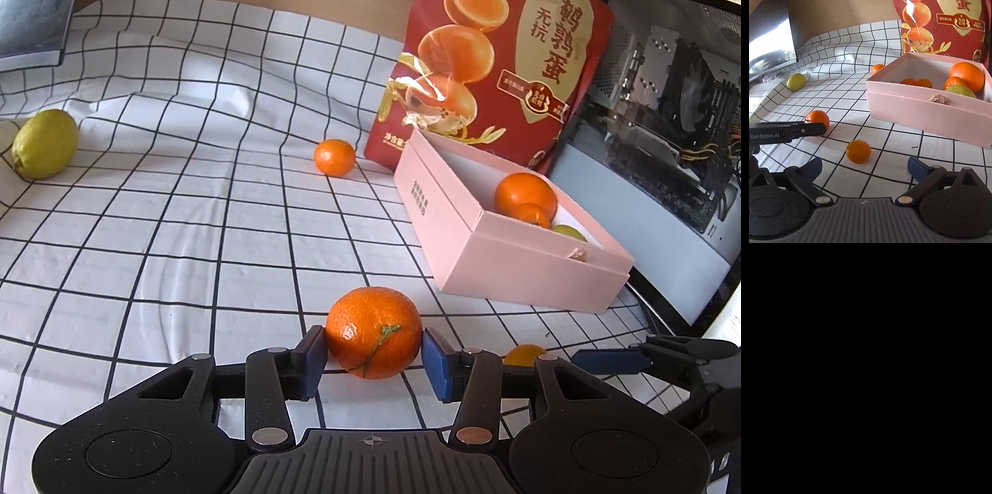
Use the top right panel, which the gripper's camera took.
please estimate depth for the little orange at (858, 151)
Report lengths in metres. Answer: It's 0.158 metres away.
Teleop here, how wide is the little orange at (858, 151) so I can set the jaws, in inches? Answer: I'd say 1.2 inches.
